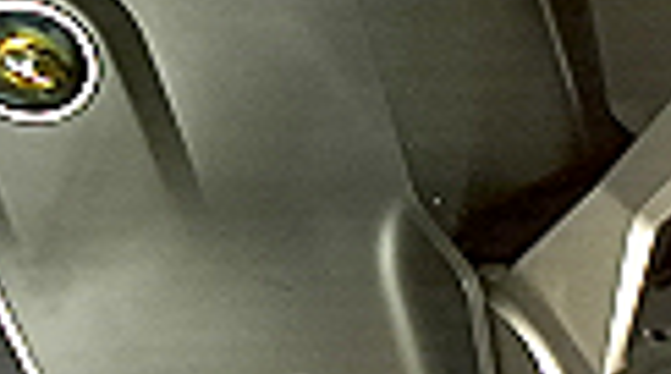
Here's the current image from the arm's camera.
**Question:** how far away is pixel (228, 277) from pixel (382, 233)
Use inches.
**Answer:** 3.6 inches

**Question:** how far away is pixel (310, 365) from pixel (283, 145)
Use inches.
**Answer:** 5.1 inches

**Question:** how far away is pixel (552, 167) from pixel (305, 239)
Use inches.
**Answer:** 8.5 inches

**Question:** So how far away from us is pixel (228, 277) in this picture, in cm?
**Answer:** 26.8 centimeters

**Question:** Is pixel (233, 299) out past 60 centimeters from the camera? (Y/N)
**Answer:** N

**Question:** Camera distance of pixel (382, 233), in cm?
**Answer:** 29.4 centimeters

